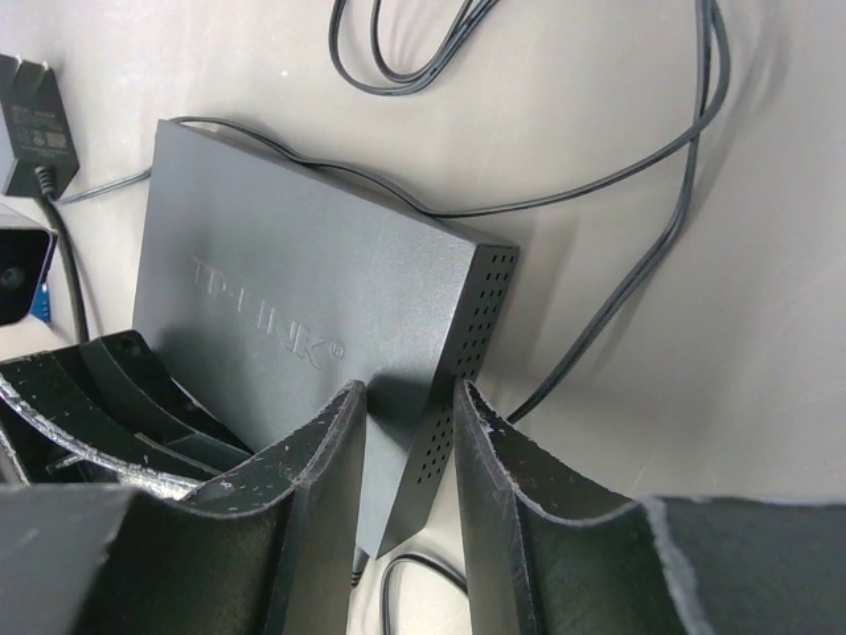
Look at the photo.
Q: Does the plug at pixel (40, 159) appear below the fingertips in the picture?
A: no
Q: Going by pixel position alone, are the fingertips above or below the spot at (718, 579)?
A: above
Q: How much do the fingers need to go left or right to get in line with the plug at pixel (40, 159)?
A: left: 0.217 metres
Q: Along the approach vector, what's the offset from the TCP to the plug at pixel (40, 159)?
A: 0.182 metres
